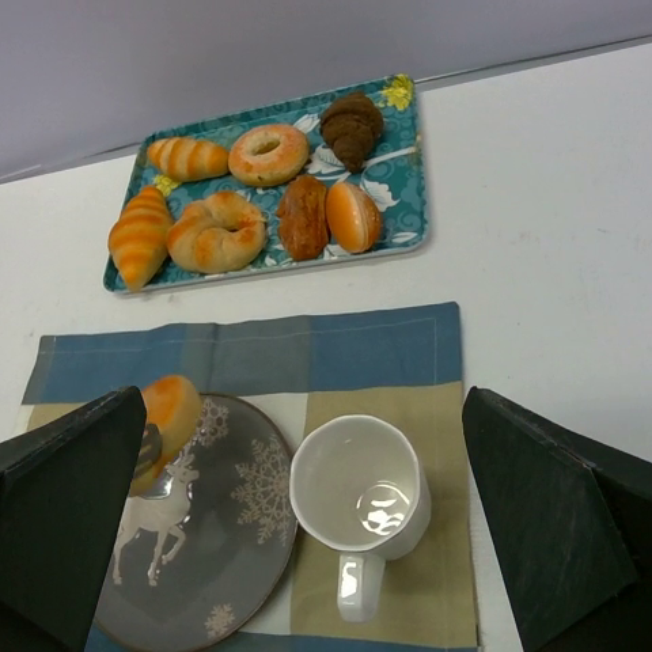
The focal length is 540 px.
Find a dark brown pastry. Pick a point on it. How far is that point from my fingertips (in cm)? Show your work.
Where the fingertips would meet: at (299, 398), depth ≈ 14.9 cm
Dark brown pastry: at (351, 122), depth ≈ 58.5 cm
Forward = object depth - fingertip depth = 58.5 - 14.9 = 43.6 cm
Right of the fingertips ≈ 5.7 cm
Down from the fingertips ≈ -24.1 cm
Total distance = sqrt(forward^2 + right^2 + down^2) = sqrt(43.6^2 + 5.7^2 + (-24.1)^2) = 50.1 cm
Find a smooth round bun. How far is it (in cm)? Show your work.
Pixel: (269, 155)
Opposite edges: (230, 154), (309, 154)
Size in pixels = 309 - 230 = 79 px
Physical size ≈ 9.5 cm
Depth = focal length * physical size / size in pixels = 540 * 9.5 / 79 = 64.9 cm
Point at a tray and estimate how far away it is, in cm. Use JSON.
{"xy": [393, 179], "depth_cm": 57.9}
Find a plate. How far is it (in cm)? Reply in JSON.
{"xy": [203, 546], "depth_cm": 44.0}
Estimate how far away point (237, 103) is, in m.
0.717
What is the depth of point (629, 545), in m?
0.072
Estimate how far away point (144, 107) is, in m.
0.733
